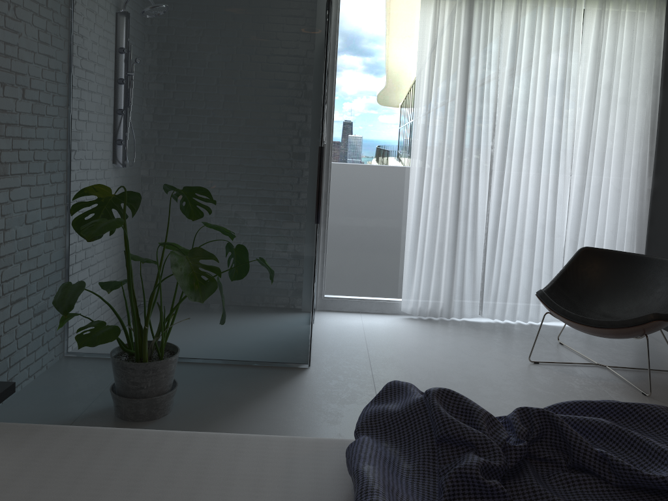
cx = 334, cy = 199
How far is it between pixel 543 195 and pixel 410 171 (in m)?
1.03

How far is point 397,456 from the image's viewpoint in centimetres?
134

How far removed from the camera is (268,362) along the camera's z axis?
130 inches

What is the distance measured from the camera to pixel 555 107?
4.35 meters

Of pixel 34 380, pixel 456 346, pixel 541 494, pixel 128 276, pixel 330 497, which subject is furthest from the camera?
pixel 456 346

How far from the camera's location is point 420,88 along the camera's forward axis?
4.30 metres

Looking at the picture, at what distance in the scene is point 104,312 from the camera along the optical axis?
3.28 meters

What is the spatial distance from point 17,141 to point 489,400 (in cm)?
265

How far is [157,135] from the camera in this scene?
10.5 feet

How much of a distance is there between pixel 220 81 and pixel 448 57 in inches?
73.8

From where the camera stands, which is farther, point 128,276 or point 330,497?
point 128,276

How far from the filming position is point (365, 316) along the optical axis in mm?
4411

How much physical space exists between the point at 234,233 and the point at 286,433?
103cm

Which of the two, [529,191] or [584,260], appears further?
[529,191]

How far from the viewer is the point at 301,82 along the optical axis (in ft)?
10.4

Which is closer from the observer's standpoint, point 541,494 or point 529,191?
point 541,494

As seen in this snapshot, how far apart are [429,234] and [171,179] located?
81.4 inches

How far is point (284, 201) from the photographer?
323 cm

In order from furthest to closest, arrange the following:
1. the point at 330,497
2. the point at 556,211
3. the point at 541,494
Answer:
1. the point at 556,211
2. the point at 330,497
3. the point at 541,494

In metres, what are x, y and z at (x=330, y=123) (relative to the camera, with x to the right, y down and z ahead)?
(-0.03, -0.57, 4.39)

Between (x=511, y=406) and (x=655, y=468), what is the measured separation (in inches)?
69.5

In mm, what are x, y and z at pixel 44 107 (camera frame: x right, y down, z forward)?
(-1463, -460, 2907)

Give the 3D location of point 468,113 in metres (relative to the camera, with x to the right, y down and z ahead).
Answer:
(1.02, -0.65, 4.36)
